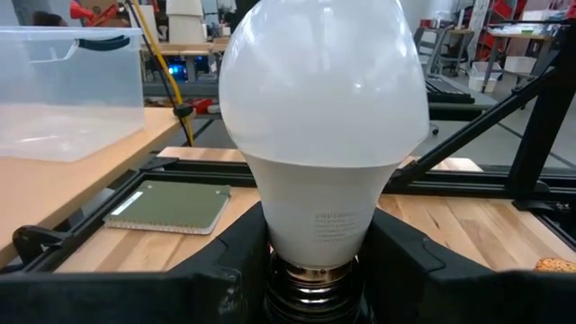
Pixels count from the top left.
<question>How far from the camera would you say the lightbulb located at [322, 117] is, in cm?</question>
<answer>6.0 centimetres, roughly.</answer>
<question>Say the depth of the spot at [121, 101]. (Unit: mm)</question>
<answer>I'd estimate 723 millimetres.</answer>
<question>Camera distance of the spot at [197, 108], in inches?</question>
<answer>Roughly 96.5 inches.</answer>
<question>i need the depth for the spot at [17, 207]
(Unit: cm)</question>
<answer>Looks like 47.3 centimetres.</answer>
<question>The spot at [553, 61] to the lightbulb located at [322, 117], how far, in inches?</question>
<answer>~22.2 inches</answer>
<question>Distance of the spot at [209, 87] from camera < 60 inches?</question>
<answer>no</answer>
